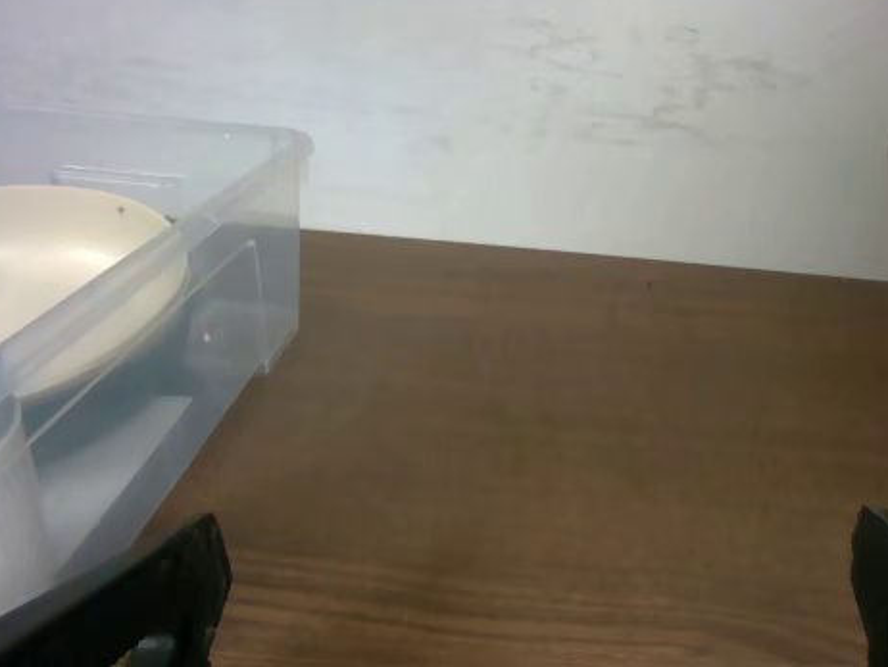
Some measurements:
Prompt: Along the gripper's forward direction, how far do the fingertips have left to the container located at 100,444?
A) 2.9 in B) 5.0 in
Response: B

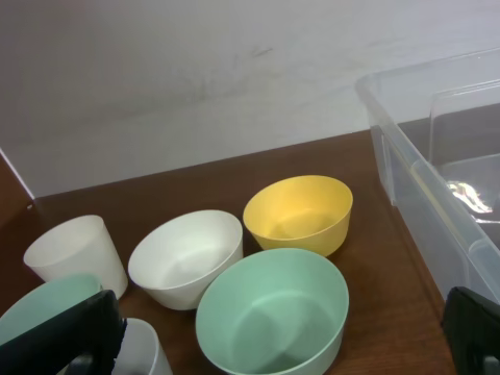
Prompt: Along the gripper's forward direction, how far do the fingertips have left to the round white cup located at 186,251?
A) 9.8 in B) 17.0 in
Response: A

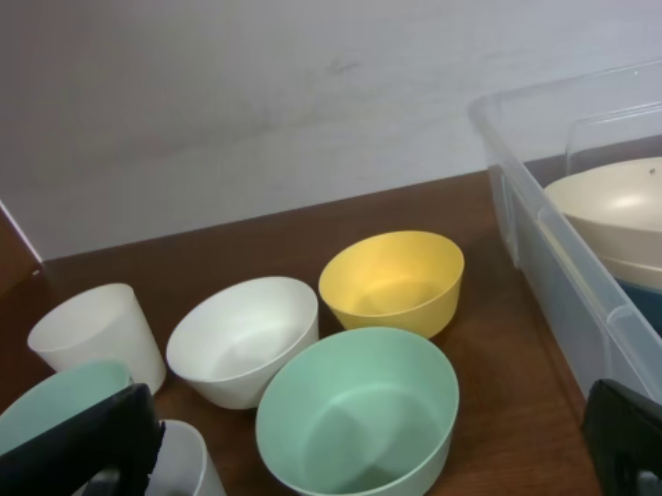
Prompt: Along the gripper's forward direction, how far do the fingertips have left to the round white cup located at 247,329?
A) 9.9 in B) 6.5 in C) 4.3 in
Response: A

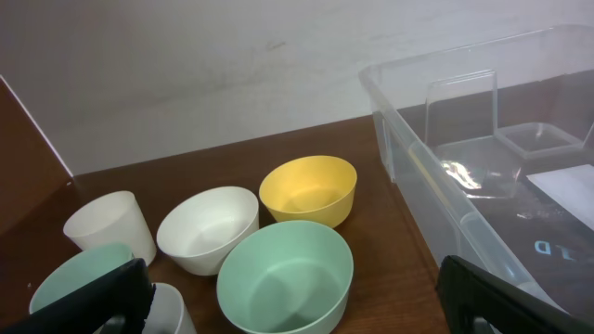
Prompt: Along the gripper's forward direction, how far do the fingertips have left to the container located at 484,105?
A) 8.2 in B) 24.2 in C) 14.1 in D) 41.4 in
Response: C

